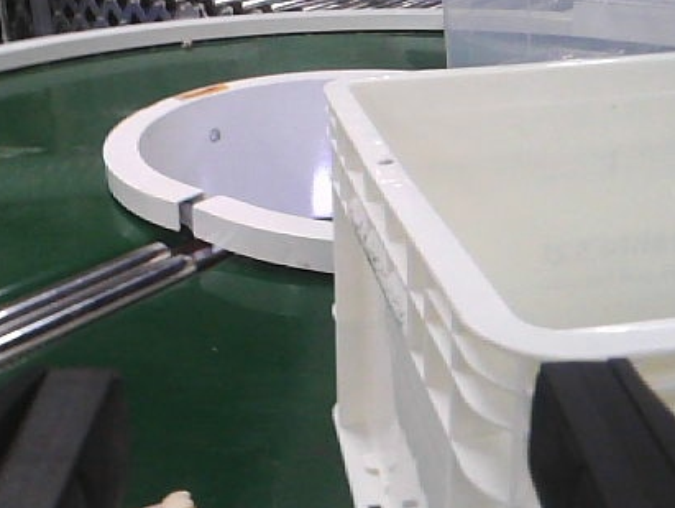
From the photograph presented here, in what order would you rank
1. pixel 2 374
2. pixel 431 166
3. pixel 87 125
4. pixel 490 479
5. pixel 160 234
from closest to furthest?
pixel 490 479, pixel 431 166, pixel 2 374, pixel 160 234, pixel 87 125

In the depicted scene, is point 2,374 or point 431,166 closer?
point 431,166

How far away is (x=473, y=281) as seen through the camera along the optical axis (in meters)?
0.24

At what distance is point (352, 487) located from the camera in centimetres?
46.5

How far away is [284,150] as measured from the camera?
118.0cm

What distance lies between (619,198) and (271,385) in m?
0.26

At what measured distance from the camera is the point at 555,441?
0.11 meters

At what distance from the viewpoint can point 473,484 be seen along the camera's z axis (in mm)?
235

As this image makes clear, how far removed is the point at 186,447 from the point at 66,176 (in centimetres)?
55.5

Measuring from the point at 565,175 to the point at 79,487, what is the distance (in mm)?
412

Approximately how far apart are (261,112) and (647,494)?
1.12 m

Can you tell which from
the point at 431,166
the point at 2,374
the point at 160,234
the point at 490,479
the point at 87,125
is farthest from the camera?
the point at 87,125

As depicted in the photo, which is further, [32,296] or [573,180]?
[32,296]

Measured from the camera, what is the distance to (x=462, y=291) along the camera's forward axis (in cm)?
23.1

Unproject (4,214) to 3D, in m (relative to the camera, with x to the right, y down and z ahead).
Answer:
(-0.355, -0.042, 0.866)

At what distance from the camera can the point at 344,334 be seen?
1.564ft

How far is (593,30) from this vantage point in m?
0.89

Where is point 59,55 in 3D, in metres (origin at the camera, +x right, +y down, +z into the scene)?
(-0.542, -0.388, 1.569)

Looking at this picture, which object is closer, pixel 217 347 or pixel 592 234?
pixel 592 234

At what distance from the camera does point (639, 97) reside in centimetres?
46.1

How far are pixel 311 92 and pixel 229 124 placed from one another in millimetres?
139

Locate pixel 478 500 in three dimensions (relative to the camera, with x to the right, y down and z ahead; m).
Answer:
(0.041, 0.071, 0.242)

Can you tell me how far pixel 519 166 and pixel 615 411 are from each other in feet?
1.24
